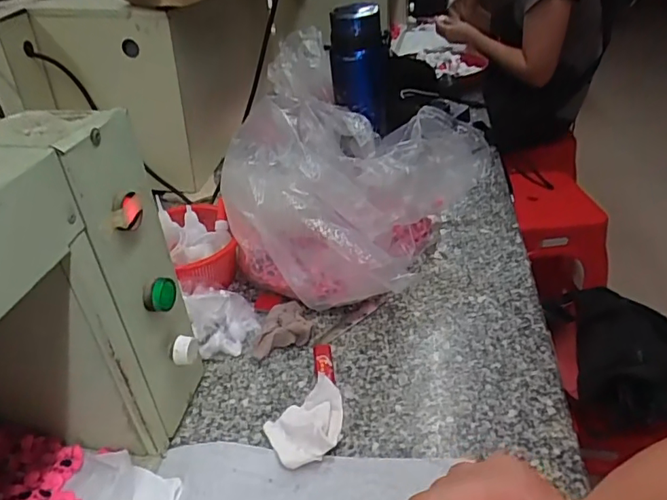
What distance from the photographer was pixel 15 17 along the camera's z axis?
73.9 cm

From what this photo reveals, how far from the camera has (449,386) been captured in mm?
511

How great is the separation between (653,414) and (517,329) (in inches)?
10.69

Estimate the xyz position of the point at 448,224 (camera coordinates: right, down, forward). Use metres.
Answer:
(0.165, -0.037, 0.752)

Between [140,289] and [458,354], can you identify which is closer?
[140,289]

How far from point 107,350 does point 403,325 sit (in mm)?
320

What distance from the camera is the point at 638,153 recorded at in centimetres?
150.5

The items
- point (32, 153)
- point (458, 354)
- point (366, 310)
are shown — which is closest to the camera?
point (32, 153)

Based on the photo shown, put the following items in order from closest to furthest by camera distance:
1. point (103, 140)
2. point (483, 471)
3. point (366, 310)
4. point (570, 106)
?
1. point (483, 471)
2. point (103, 140)
3. point (366, 310)
4. point (570, 106)

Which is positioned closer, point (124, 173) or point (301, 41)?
point (124, 173)

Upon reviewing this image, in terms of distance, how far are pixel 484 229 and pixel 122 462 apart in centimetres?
53.5

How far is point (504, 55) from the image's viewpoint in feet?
4.220

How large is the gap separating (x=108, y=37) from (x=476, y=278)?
61.2cm

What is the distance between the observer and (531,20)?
4.173 ft

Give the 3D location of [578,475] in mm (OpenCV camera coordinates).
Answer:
(200, 184, 427)

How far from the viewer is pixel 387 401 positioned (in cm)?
50.2

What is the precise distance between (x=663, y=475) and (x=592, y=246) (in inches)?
40.12

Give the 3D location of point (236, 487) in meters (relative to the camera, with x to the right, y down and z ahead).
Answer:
(-0.079, 0.193, 0.426)

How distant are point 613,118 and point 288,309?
1.309 m

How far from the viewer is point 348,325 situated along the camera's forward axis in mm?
592

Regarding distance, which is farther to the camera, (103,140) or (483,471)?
(103,140)

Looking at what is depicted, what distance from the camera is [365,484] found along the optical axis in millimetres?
433

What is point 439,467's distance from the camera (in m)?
0.442
